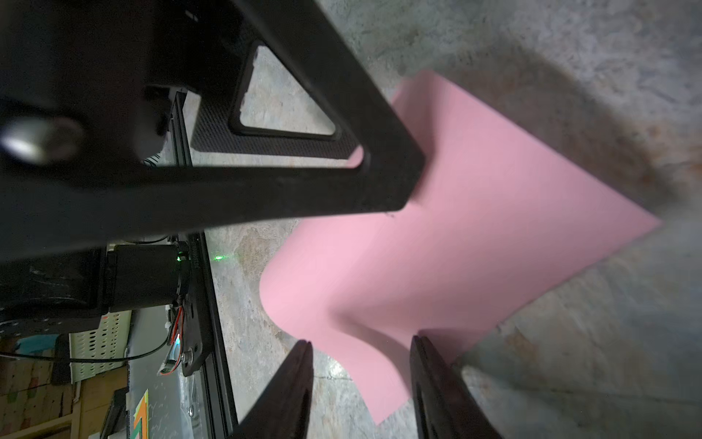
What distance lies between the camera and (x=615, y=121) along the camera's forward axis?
6.3 centimetres

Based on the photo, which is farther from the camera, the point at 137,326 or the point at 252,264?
the point at 137,326

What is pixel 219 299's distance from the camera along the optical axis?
0.240m

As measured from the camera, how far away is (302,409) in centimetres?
7.6

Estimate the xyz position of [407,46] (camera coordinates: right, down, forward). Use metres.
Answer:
(0.022, -0.070, 0.109)

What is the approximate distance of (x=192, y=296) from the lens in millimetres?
258

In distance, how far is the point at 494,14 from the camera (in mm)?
83

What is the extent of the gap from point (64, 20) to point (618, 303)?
0.406ft

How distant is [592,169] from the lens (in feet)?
0.215

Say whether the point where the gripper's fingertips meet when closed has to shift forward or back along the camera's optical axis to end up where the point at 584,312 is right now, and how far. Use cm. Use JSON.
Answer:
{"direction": "back", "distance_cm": 3.1}

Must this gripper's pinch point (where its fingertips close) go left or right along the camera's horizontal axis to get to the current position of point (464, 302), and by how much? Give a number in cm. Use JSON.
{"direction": "right", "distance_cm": 3.5}

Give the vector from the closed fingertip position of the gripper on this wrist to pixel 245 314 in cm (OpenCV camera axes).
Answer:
(-9.1, 2.3, 10.4)

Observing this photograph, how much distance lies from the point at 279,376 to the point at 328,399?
72mm

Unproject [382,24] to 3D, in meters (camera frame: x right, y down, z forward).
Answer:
(0.012, -0.087, 0.120)

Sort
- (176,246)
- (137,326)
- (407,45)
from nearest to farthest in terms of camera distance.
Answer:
(407,45) → (176,246) → (137,326)

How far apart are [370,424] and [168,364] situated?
26.8 cm

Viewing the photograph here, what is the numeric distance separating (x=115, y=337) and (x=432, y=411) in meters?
0.768

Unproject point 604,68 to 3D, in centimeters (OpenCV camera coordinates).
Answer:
(6.5, -3.6, 6.4)

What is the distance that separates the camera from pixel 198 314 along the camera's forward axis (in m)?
0.244

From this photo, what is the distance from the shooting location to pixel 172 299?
269 mm

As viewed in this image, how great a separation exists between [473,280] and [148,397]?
55.4cm

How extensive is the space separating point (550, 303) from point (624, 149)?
0.134 ft

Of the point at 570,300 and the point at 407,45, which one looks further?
the point at 407,45

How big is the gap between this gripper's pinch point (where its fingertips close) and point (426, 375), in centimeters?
3.1

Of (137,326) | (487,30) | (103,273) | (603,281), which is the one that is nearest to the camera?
(603,281)

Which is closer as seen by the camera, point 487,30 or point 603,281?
point 603,281

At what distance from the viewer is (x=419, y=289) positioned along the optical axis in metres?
0.089
